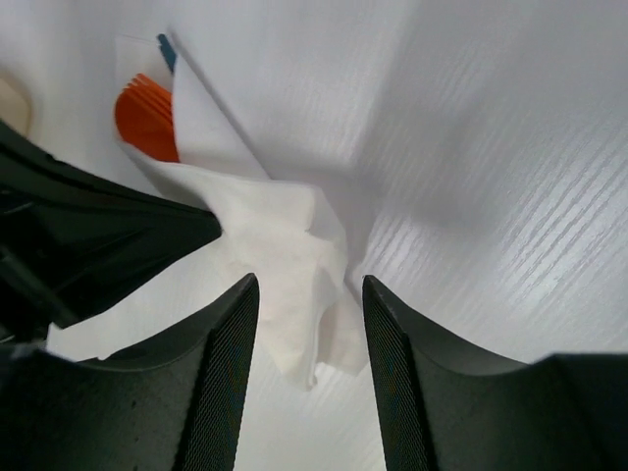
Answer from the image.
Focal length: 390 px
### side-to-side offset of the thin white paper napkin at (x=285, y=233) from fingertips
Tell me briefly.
0.014 m left, more or less.

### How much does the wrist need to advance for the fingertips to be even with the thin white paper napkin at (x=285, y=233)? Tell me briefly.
Roughly 0.051 m ahead of the tips.

